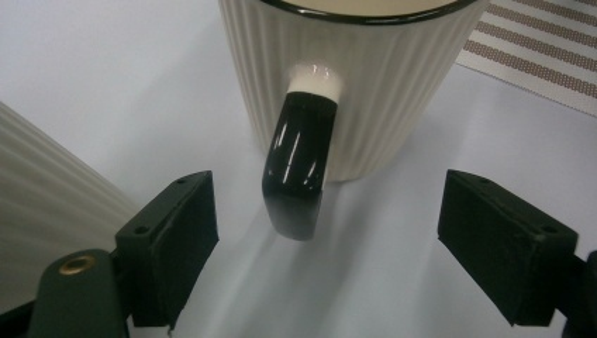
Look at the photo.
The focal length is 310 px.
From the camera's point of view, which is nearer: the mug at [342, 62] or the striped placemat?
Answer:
The mug.
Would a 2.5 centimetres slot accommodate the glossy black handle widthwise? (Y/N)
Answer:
Y.
